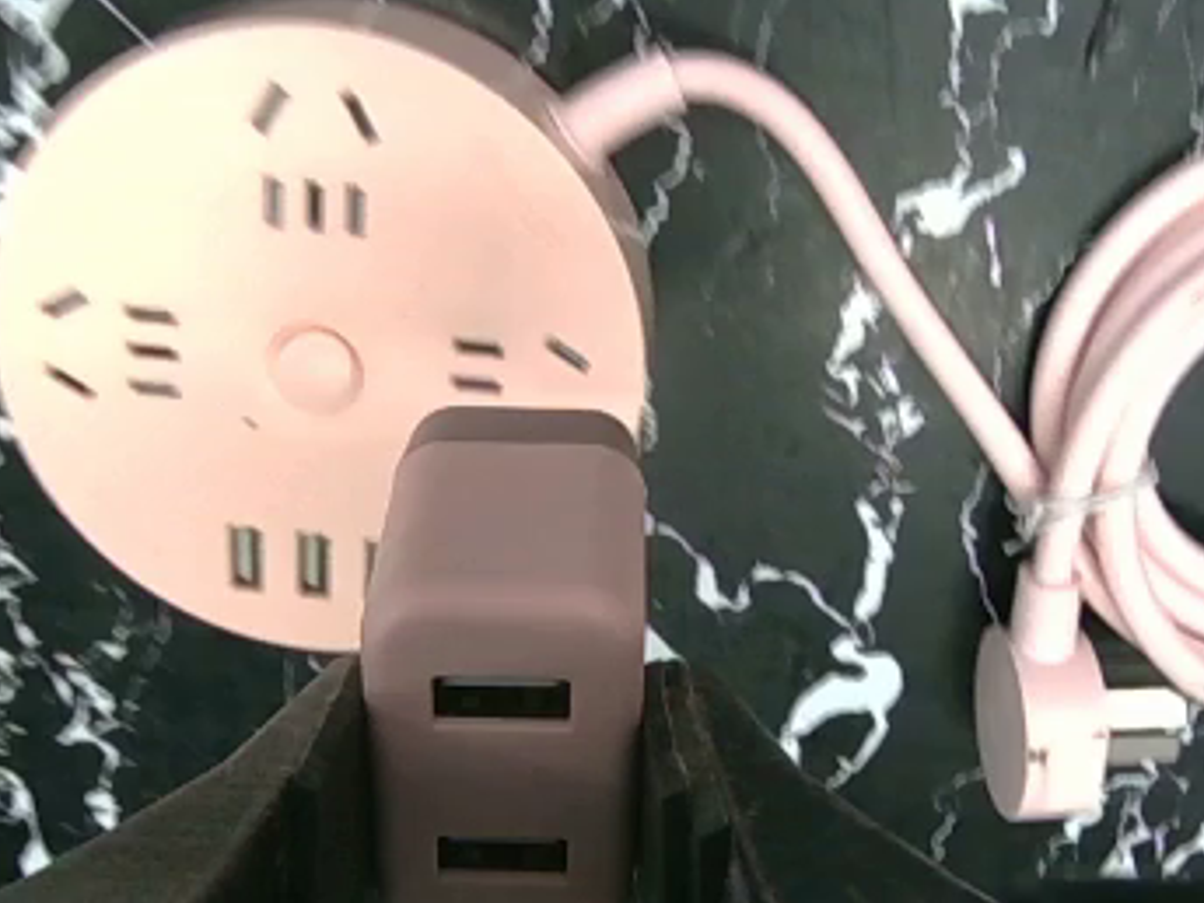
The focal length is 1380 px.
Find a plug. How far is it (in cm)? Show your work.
Pixel: (1051, 715)
Edge pixels: (1065, 817), (1088, 646)
Apparent span = √((1088 − 1065)² + (817 − 646)²) = 173 px
Physical span ≈ 3.1 cm
Distance = focal length × physical span ÷ apparent span = 1380 × 3.1 ÷ 173 = 24.7 cm
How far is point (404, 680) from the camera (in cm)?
12.3
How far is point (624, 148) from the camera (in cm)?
23.4
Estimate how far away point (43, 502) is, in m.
0.27
